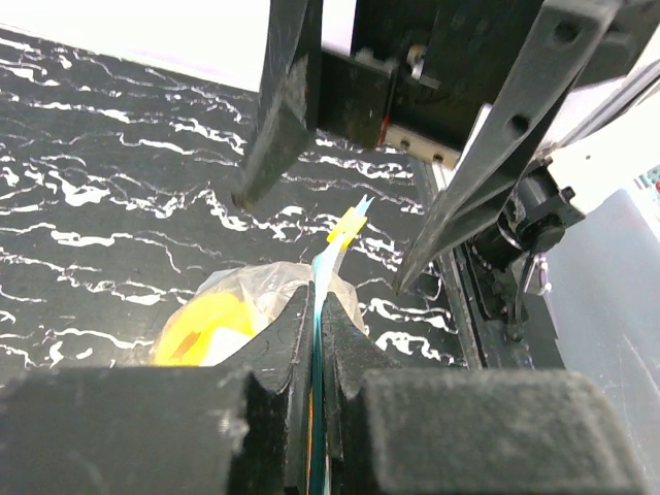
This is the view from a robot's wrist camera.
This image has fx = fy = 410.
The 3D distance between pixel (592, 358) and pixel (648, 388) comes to 0.09 m.
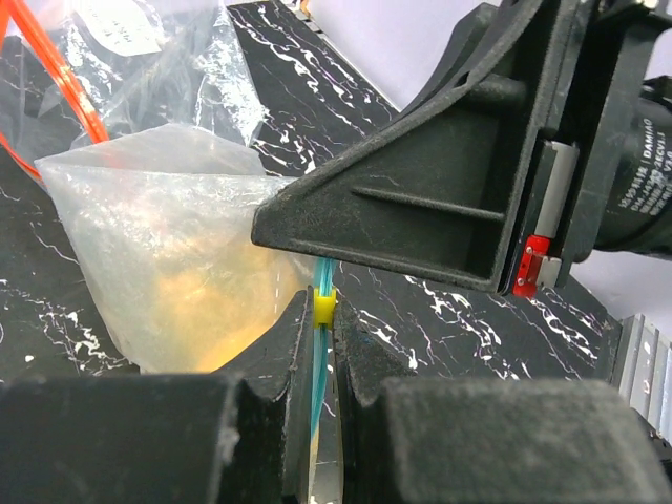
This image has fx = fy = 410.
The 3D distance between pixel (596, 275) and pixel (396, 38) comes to 0.48 m.
